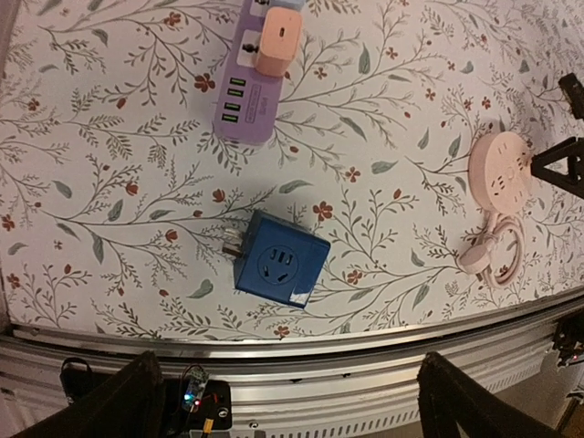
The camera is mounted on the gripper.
To tow the pink adapter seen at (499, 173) over to the blue plug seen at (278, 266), which way should the robot drag it, right or left?
Answer: Left
Looking at this photo, which side of the blue plug holds the pink adapter, right or left?
Answer: Right
